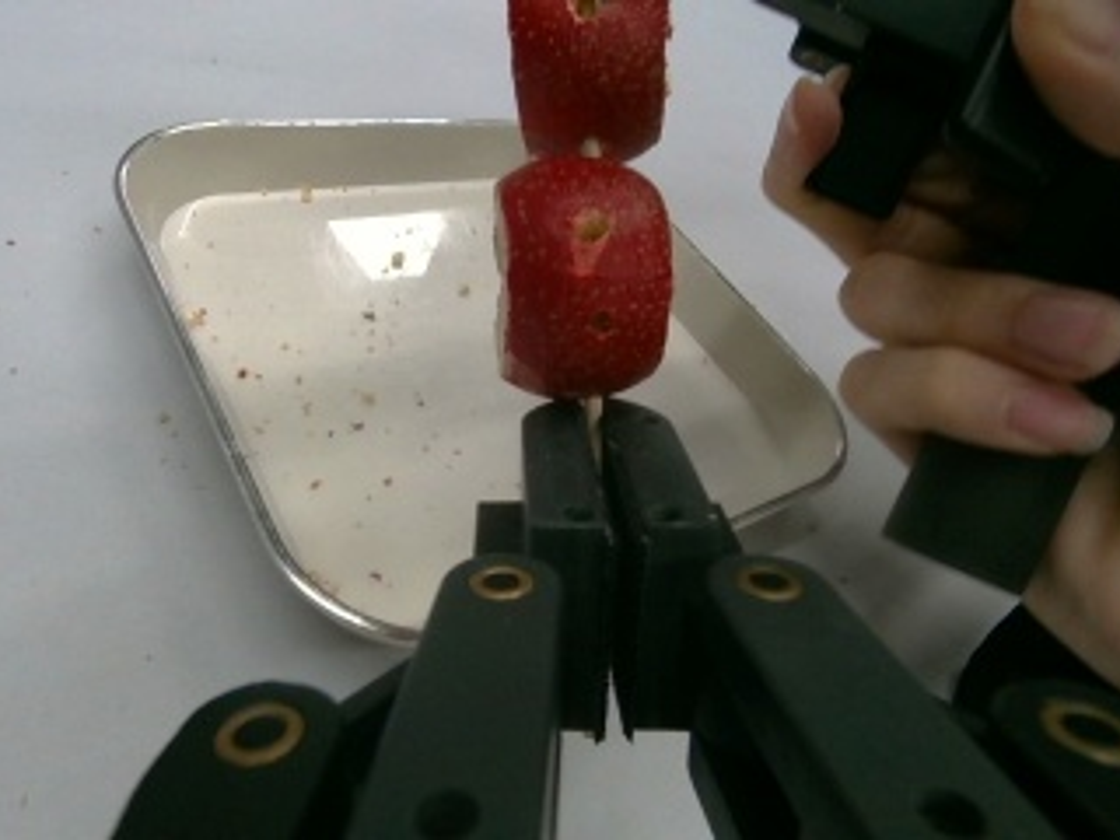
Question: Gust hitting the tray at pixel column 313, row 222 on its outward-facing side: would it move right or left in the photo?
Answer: right

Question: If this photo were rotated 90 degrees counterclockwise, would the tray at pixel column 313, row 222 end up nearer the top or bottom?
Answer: bottom

